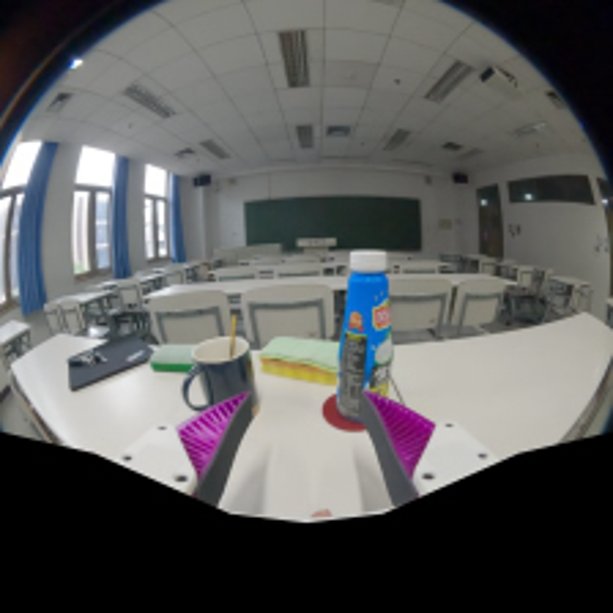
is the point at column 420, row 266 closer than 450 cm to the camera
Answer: Yes.
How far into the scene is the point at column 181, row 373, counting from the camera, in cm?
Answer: I'd say 41.0 cm.
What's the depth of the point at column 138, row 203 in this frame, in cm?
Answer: Roughly 353.2 cm.
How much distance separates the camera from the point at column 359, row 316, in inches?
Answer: I'd say 9.6 in.
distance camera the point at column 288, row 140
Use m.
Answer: 3.813 m from the camera.
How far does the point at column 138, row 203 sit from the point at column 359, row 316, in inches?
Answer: It comes to 203.0 in.
